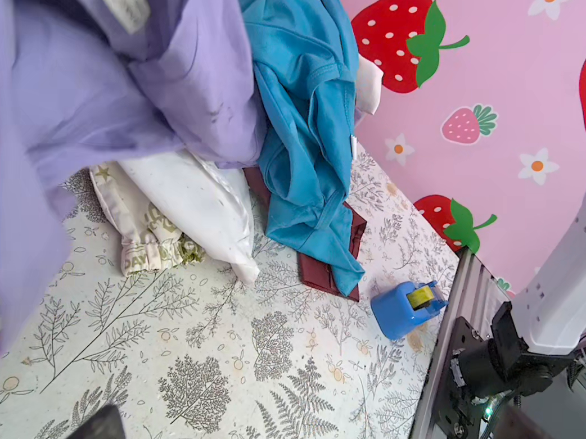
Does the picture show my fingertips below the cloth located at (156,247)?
Yes.

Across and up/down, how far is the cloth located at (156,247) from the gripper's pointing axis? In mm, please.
140 mm left, 99 mm down.

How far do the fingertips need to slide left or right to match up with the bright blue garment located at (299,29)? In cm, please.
1 cm left.

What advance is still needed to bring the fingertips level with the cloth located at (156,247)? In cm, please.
23 cm.

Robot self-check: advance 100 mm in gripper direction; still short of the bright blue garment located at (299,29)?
Yes.

